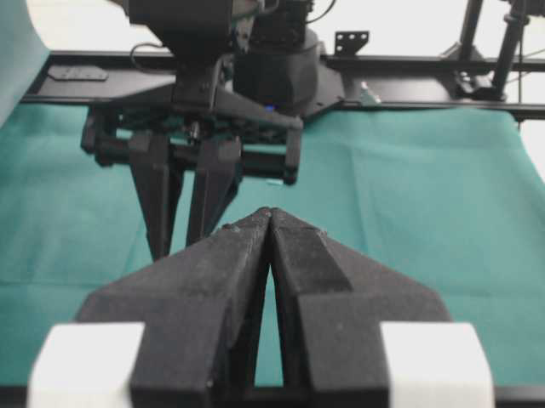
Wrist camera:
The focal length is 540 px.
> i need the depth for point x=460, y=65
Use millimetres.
819 millimetres.
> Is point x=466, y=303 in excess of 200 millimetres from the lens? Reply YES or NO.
YES.
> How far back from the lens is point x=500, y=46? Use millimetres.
775 millimetres.
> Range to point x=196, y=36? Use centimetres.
29 centimetres.
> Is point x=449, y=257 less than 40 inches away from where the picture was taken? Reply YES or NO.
YES.
